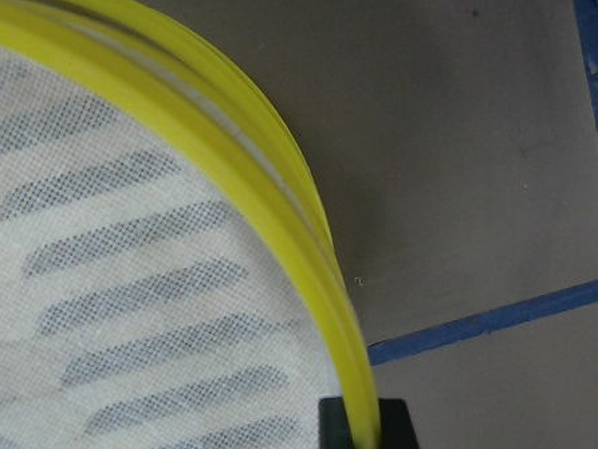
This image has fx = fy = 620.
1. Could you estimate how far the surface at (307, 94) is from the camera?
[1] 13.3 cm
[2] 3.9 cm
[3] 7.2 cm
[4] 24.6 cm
[4]
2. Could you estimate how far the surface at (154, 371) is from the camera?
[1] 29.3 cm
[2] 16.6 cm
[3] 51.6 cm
[2]
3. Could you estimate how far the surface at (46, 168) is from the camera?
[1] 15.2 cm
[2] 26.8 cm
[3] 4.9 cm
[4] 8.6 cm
[1]
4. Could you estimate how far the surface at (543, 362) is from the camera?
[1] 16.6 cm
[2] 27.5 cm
[2]
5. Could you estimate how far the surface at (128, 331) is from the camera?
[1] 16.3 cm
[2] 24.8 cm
[1]
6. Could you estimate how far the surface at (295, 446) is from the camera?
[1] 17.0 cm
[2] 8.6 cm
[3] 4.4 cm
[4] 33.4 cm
[1]
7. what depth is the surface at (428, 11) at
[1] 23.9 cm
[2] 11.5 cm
[1]
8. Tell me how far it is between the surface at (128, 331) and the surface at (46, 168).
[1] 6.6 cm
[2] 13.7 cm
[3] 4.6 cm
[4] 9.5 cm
[3]
